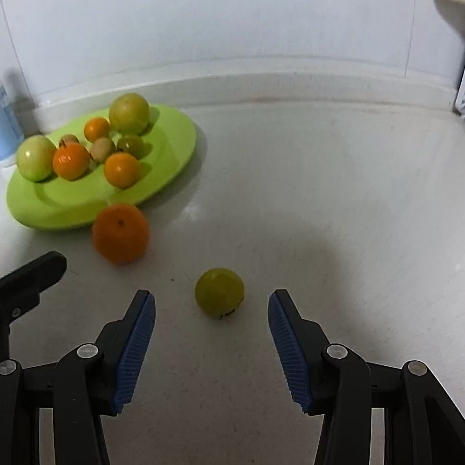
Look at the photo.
**Question:** Mirror the photo across its vertical centre line. From the lime, which way is the orange at pixel (120, 233) now, left or right? Return JSON.
**Answer:** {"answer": "right"}

**Question:** Which would survive longer if the image were gradually cropped from the right: the orange at pixel (120, 233) or the lime? Return JSON.
**Answer:** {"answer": "the orange"}

